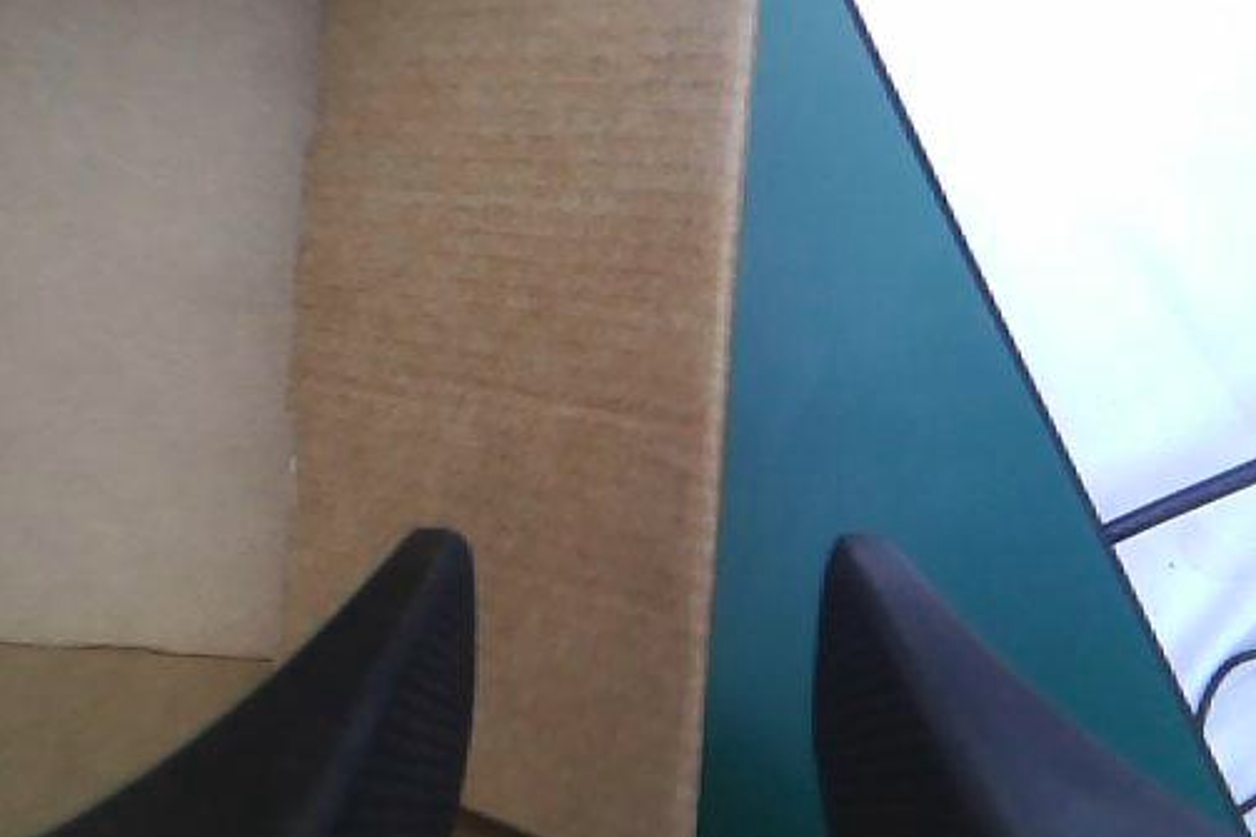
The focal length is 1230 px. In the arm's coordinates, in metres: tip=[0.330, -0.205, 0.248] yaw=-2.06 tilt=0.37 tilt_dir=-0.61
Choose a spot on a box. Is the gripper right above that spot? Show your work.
Box: at (445, 73)
Where the gripper would land: (616, 491)
Offset right in the image ≈ -0.033 m
Offset up in the image ≈ 0.075 m
Image right, in the arm's axes = (cos(yaw), sin(yaw)) = (cos(-2.06), sin(-2.06)) = (-0.470, -0.883)
Image up, in the arm's axes = (-sin(yaw), cos(yaw)) = (0.883, -0.470)
Move = offset right × image right + offset up × image up = -0.033 × (-0.470, -0.883) + 0.075 × (0.883, -0.470) = (0.082, -0.006) m
Goal = tip + move = (0.330, -0.205) + (0.082, -0.006) = (0.412, -0.211) m
Distance to move = √(0.082² + (-0.006)²) = 0.082 m
Lined up (within 0.02 m)? 0.082 ≥ 0.02, so no
